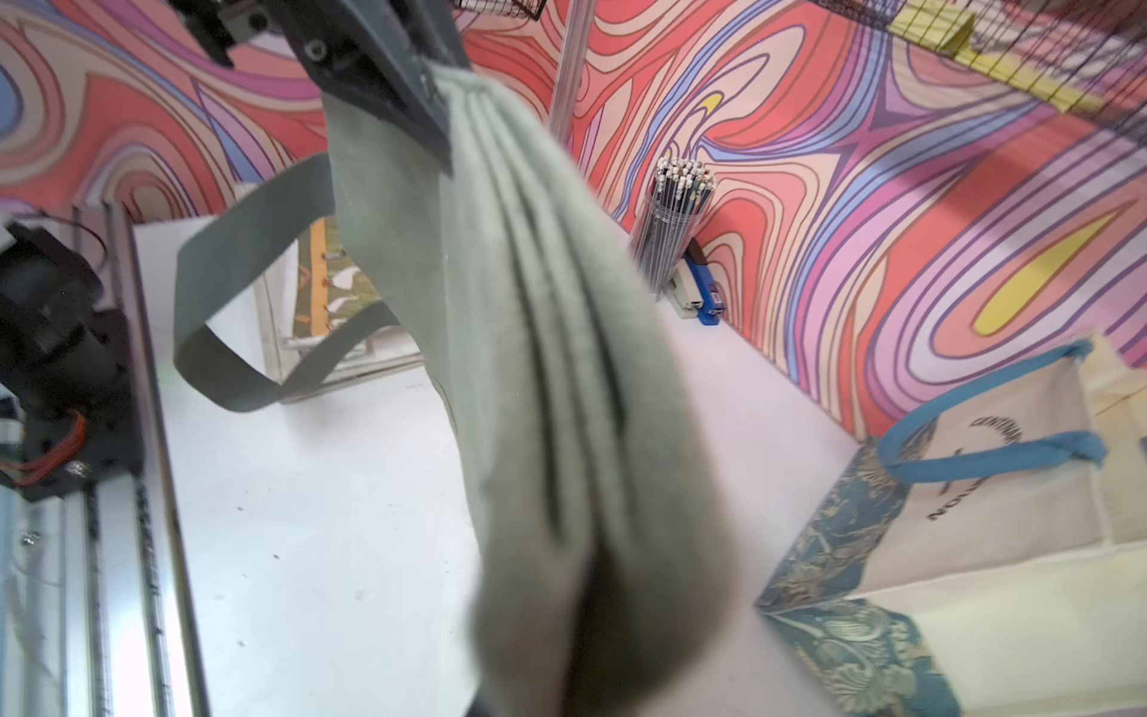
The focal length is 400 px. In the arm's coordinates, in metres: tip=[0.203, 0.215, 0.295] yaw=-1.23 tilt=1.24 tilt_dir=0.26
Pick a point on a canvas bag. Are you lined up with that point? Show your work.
Canvas bag: at (555, 625)
Spot straight below the gripper: (464, 710)
Offset right in the image ≈ -0.005 m (as if seen from straight overhead; perspective puts the point's pixel right of the landing spot)
Offset up in the image ≈ -0.012 m (as if seen from straight overhead; perspective puts the point's pixel above the landing spot)
Image right, in the arm's axes = (cos(yaw), sin(yaw)) = (cos(-1.23), sin(-1.23)) = (0.334, -0.942)
Image up, in the arm's axes = (-sin(yaw), cos(yaw)) = (0.942, 0.334)
Move = offset right × image right + offset up × image up = -0.005 × (0.334, -0.942) + (-0.012) × (0.942, 0.334) = (-0.013, 0.001) m
Target = tip + move = (0.203, 0.215) + (-0.013, 0.001) = (0.190, 0.216) m
Length of the move = √((-0.013)² + 0.001²) = 0.013 m
Lined up (within 0.02 m)? 0.013 < 0.02, so yes
